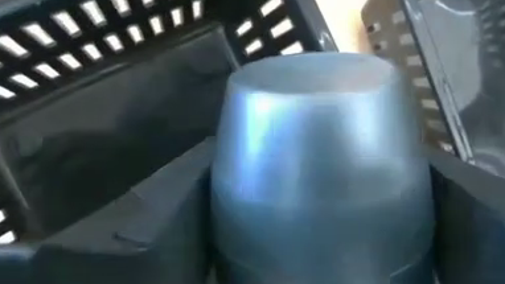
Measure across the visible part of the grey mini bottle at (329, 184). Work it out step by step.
Actual span ≈ 4.2 cm
Edges: (210, 184), (430, 184)
Span in the image = 430 − 210 = 220 px
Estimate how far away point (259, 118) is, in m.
0.08
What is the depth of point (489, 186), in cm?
7.9
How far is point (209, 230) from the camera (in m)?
0.09
